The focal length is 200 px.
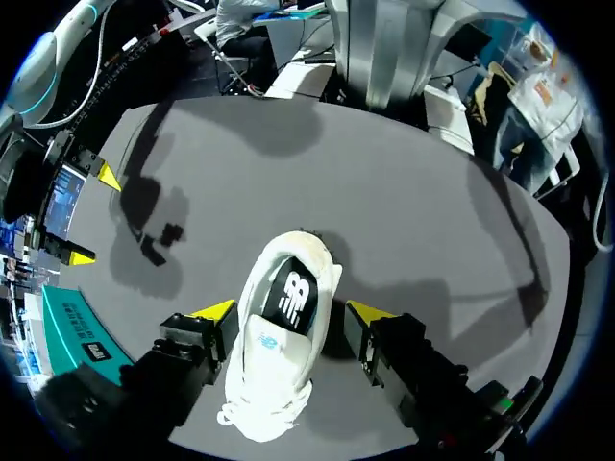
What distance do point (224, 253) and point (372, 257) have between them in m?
0.204

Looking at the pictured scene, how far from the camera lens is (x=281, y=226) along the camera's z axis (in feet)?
0.911

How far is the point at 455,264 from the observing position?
0.236 metres

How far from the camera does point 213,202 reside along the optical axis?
299 millimetres

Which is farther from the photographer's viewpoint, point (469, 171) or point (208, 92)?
point (208, 92)

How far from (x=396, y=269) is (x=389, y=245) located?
0.034 meters

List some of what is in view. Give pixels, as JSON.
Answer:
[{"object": "dark insole", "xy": [293, 293]}]

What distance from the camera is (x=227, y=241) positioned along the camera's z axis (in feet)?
0.918

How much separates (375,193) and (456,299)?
206 mm

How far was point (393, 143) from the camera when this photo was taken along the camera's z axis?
295 millimetres

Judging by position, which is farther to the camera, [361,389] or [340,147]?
[340,147]

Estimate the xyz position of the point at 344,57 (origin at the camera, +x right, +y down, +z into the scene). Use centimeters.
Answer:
(14.5, -57.2, 48.0)

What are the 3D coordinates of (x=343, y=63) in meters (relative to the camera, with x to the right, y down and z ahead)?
(0.145, -0.565, 0.509)

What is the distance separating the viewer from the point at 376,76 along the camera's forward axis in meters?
0.449

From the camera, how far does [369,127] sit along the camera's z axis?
0.308 metres

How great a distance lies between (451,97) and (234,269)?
106.5 centimetres

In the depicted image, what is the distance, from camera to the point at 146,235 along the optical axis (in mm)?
299

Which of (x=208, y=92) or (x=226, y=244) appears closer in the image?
(x=226, y=244)
